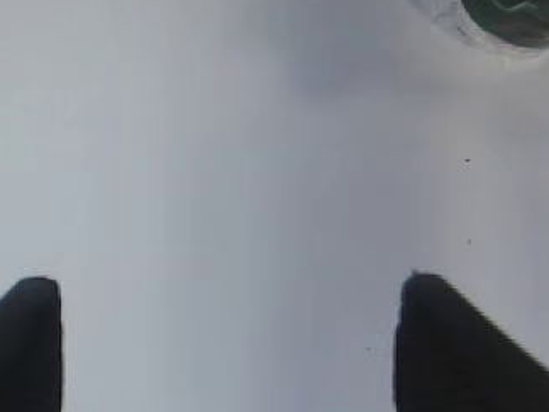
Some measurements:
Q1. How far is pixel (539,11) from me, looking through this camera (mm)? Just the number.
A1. 275

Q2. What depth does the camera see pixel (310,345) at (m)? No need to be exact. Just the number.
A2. 0.33

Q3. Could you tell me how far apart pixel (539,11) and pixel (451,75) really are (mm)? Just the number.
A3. 68

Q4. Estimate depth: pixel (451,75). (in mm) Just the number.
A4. 340

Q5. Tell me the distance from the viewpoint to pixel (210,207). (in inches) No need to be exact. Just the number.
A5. 13

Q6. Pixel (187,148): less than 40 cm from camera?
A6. yes

